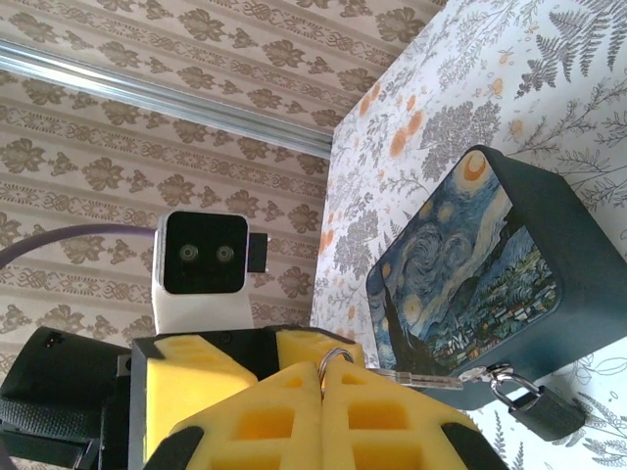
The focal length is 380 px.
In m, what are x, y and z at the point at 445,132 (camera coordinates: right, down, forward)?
(0.144, -0.114, 0.427)

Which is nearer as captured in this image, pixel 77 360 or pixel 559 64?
pixel 77 360

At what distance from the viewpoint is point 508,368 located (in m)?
0.238

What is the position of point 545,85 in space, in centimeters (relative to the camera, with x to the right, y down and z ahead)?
(18.6, -12.1, 30.7)

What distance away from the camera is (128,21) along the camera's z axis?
610mm

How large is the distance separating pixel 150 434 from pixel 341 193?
0.617 metres

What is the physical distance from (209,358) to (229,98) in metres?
0.748

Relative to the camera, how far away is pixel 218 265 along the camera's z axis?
19.5 cm

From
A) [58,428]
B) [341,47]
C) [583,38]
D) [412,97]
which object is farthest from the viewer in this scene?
[341,47]

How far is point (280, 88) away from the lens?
2.407ft

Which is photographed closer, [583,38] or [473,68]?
[583,38]

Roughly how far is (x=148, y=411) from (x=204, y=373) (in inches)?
0.82

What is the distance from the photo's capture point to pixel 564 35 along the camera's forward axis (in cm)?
29.8

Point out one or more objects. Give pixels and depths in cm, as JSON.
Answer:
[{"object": "dark-blue box", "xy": [470, 264], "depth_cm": 24.1}, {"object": "small black padlock", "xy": [537, 411], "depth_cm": 23.1}]

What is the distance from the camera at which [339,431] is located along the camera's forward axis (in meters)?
0.061

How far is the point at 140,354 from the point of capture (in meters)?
0.129

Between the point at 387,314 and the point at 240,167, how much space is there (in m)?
0.588

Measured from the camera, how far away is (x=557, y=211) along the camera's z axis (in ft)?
0.754
